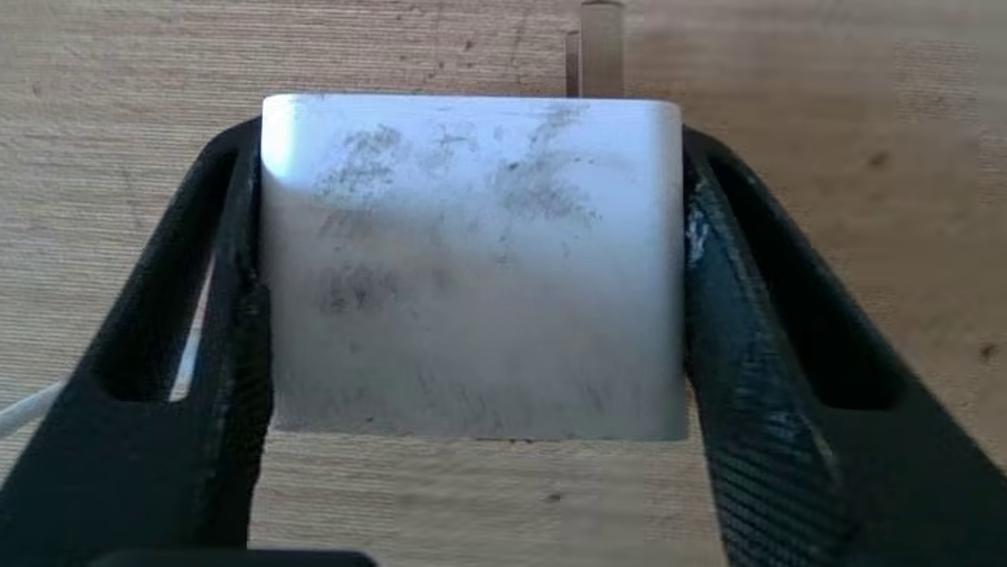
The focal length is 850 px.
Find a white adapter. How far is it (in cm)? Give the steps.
Pixel: (472, 216)
Edge pixels: (472, 435), (475, 97)
Size in pixels = √((475 − 472)² + (435 − 97)²) = 338 px
Physical size ≈ 4.4 cm
Distance from the camera = focal length × physical size / size in pixels = 850 × 4.4 / 338 = 11.1 cm
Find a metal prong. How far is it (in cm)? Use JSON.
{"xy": [598, 62], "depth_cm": 14.7}
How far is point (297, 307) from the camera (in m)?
0.110
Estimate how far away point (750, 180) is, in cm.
11.1
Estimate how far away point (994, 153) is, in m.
0.146
